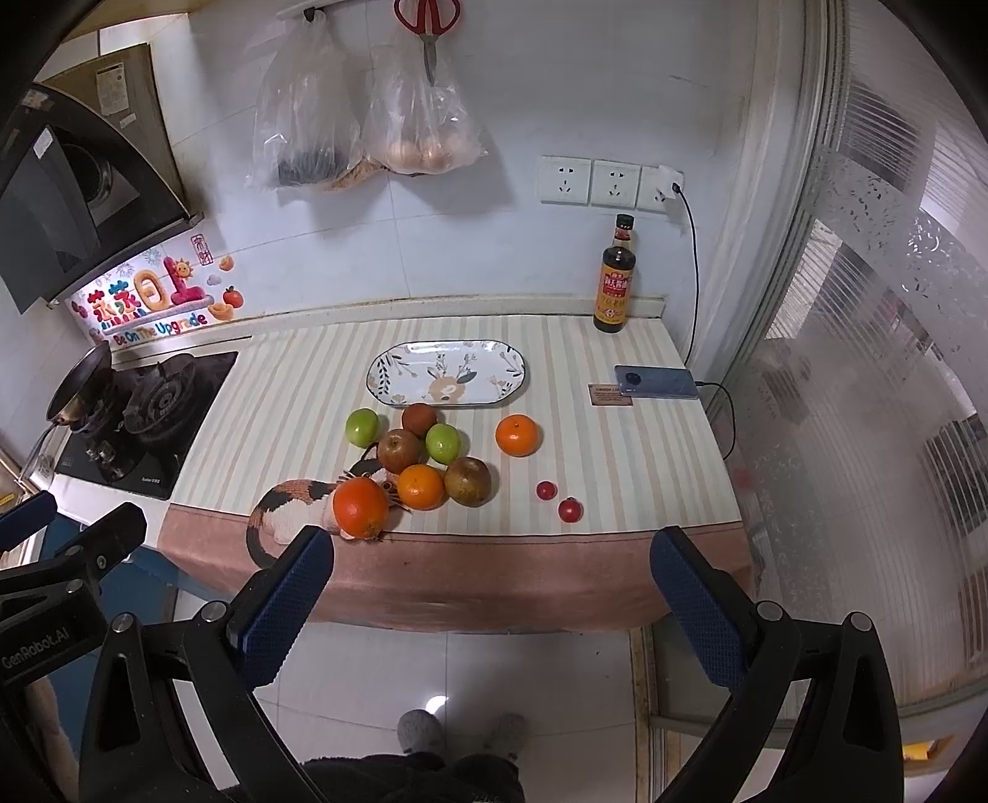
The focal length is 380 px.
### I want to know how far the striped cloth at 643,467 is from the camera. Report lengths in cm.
Roughly 54.5 centimetres.

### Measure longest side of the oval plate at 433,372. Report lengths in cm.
27.7 centimetres, roughly.

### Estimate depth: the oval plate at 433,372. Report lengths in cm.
About 67.1 centimetres from the camera.

